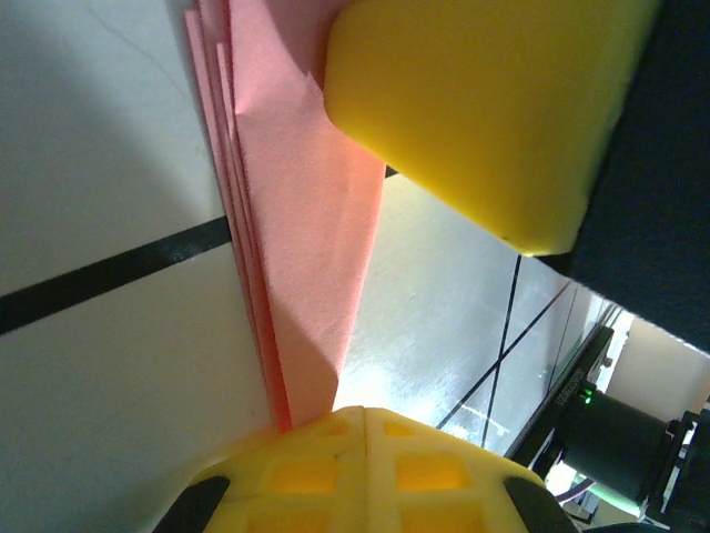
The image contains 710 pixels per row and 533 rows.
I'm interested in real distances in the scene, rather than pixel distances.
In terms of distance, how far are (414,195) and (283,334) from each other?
0.133 feet

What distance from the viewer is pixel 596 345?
369 mm

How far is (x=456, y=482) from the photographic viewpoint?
0.070m

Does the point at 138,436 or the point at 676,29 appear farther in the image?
the point at 138,436

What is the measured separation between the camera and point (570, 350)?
0.310m

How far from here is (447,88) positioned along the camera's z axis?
1.94 inches

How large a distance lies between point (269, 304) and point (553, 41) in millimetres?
52

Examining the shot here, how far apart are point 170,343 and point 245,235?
1.8cm

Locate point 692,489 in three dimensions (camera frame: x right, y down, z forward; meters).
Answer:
(0.205, 0.133, 0.263)

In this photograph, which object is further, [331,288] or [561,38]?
[331,288]

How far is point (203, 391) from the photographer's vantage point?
6.7 cm

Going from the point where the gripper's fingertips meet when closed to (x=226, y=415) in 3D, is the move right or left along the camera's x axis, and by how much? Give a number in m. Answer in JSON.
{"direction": "left", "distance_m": 0.022}

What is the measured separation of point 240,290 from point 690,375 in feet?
2.262

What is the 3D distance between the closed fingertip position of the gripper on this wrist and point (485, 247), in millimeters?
67

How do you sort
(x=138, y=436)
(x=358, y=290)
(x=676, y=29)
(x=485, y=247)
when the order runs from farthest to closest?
(x=485, y=247), (x=358, y=290), (x=138, y=436), (x=676, y=29)

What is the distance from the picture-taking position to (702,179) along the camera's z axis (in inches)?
1.71

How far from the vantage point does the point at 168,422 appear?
64 millimetres

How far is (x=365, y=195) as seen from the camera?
0.078m

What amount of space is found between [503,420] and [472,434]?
44 mm

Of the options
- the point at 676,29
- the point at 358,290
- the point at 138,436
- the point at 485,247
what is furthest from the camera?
the point at 485,247

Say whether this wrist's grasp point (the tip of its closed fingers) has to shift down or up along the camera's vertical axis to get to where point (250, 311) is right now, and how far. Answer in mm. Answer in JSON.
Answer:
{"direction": "up", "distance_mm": 28}

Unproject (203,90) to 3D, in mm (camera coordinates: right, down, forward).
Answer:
(-18, -21, 51)

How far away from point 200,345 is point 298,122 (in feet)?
0.116

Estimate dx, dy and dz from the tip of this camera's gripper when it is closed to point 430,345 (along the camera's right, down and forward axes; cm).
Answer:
(2.1, -1.2, 3.1)

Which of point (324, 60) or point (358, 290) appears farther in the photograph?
point (358, 290)

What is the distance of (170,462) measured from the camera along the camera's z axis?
67mm

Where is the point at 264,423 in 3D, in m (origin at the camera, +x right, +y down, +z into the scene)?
(-0.016, 0.029, 0.081)
